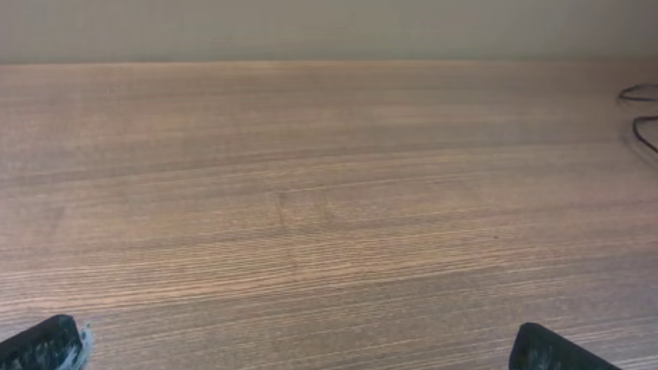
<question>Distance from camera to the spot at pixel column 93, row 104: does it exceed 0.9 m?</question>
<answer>no</answer>
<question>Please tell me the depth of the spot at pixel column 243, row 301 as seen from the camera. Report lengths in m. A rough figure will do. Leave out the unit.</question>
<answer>0.28</answer>
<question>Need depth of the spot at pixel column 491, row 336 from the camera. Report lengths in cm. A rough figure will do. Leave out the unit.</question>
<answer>28</answer>
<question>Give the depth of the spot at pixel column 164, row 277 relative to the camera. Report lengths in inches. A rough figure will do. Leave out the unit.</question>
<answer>11</answer>
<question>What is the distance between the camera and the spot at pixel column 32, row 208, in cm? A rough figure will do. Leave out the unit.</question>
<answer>32</answer>
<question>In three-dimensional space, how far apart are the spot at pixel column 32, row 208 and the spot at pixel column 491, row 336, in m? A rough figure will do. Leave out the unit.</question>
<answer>0.33</answer>
